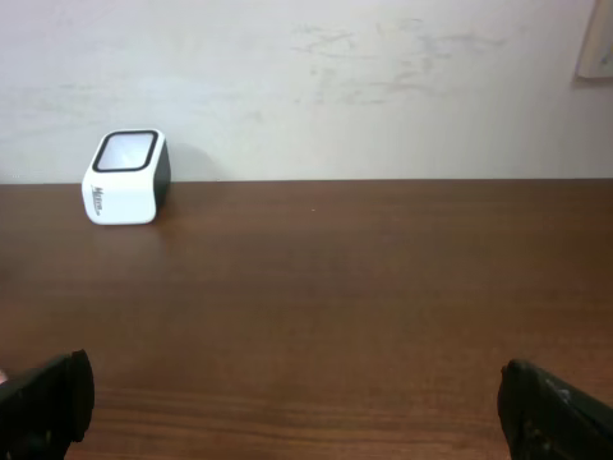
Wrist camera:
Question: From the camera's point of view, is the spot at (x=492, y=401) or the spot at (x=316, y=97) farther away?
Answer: the spot at (x=316, y=97)

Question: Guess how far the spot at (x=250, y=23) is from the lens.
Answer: approximately 52.6 cm

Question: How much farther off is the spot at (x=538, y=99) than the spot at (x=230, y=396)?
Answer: approximately 27.9 cm

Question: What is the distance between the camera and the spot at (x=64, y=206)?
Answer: approximately 56.9 cm

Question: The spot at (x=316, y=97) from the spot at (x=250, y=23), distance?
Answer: approximately 12.7 cm

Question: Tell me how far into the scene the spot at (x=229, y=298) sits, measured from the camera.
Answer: approximately 38.8 cm

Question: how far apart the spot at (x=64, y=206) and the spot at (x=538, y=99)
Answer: approximately 67.1 cm

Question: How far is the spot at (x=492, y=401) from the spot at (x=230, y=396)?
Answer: approximately 18.1 cm

